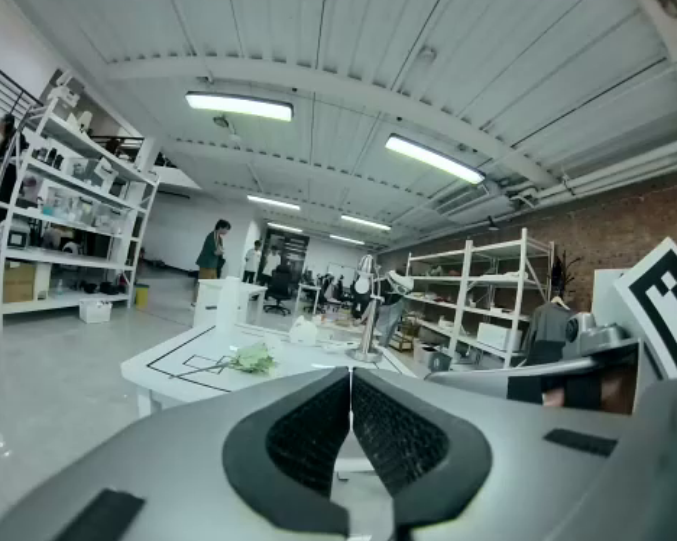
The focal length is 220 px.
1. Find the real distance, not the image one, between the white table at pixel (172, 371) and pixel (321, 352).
About 0.49 m, straight-line.
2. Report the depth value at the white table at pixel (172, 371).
Looks like 0.40 m.
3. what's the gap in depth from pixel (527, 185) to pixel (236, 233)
Just about 2.54 m.
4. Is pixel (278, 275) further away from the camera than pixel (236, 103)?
Yes
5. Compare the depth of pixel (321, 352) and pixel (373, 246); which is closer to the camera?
It's pixel (321, 352).
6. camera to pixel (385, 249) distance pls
Looks like 5.29 m.
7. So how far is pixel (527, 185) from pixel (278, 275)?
Roughly 4.73 m.
